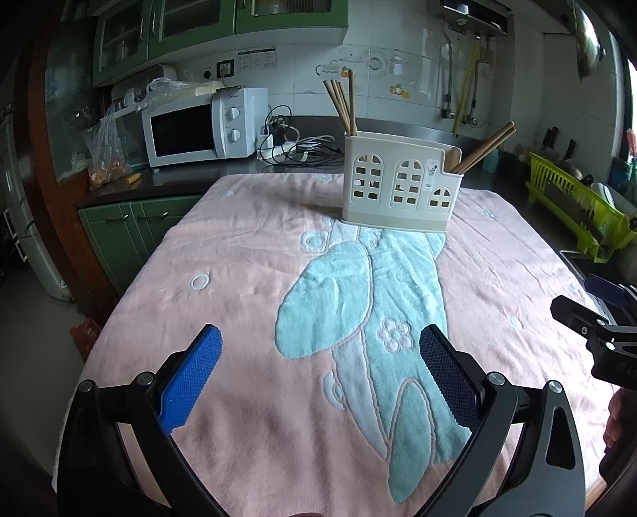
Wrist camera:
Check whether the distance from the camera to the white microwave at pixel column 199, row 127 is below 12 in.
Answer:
No.
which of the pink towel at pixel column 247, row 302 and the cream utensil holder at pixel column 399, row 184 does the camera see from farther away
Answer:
The cream utensil holder.
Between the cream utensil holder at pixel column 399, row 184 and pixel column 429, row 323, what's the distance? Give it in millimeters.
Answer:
208 mm.
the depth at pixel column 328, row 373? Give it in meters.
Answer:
0.197 m.
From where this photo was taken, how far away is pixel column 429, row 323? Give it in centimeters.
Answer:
23.9 cm.
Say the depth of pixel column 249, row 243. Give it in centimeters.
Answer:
34.1 cm.
